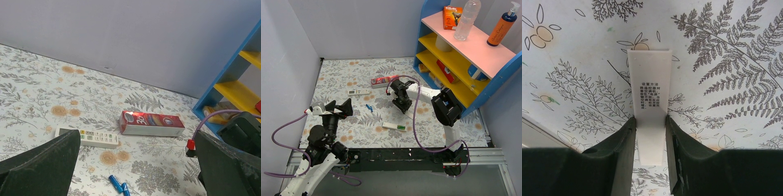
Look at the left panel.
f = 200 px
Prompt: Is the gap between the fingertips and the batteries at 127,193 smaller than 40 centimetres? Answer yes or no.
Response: yes

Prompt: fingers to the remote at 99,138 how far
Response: 34 centimetres

